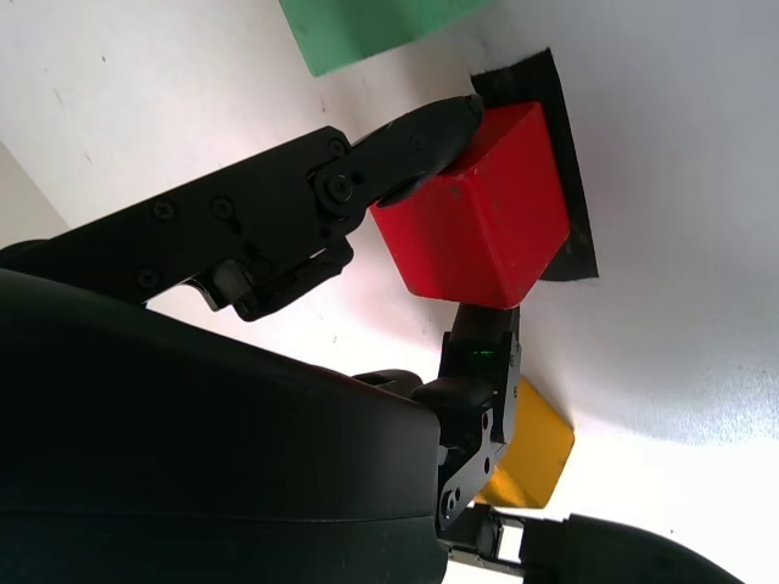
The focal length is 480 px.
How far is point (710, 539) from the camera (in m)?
0.240
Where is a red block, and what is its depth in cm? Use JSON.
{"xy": [482, 230], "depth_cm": 12.7}
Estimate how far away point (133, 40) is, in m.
0.263
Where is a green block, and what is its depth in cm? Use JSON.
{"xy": [336, 33], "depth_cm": 13.3}
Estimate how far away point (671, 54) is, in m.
0.129
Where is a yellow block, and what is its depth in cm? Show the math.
Location: (523, 481)
Edge pixels: (511, 506), (549, 406)
Size in pixels = sqrt((549 - 511)^2 + (506 - 406)^2) = 107 px
Real size ≈ 5.2 cm
Depth = focal length * real size / size in pixels = 480 * 5.2 / 107 = 23.3 cm
